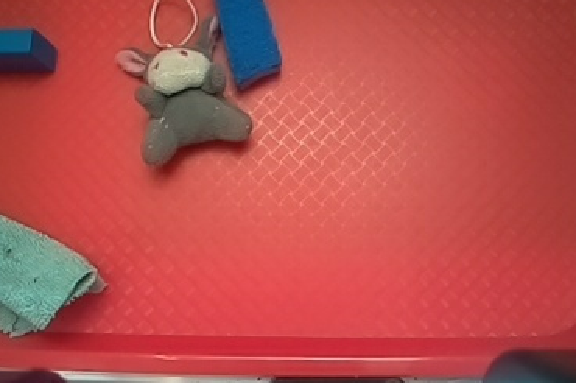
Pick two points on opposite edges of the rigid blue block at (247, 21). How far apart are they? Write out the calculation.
Physical span ~ 2.8 cm
Opposite edges: (222, 29), (268, 15)
Apparent span = sqrt((268 - 222)**2 + (29 - 15)**2) = 48 px
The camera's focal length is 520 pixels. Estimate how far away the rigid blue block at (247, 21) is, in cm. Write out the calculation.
Distance = focal length * physical span / apparent span = 520 * 2.8 / 48 = 30.3 cm
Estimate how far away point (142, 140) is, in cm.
28.3
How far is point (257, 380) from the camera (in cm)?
29.0
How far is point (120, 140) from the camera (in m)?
0.31
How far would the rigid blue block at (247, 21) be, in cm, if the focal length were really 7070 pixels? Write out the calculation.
Distance = focal length * physical span / apparent span = 7070 * 2.8 / 48 = 412.4 cm
